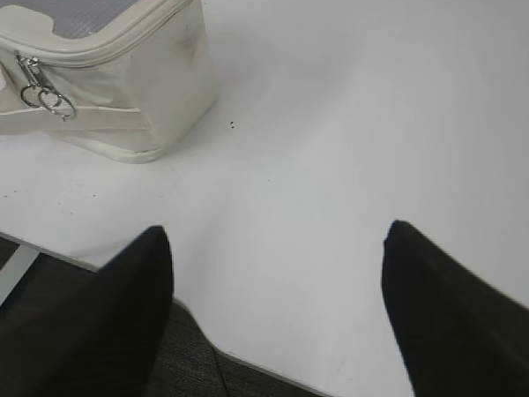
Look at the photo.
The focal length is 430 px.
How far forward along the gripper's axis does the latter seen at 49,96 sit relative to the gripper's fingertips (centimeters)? about 26.9 cm
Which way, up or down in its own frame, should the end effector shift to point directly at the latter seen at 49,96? down
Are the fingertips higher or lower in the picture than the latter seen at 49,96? lower
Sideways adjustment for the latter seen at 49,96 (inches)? left: 7.5 in
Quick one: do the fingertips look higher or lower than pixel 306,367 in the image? higher
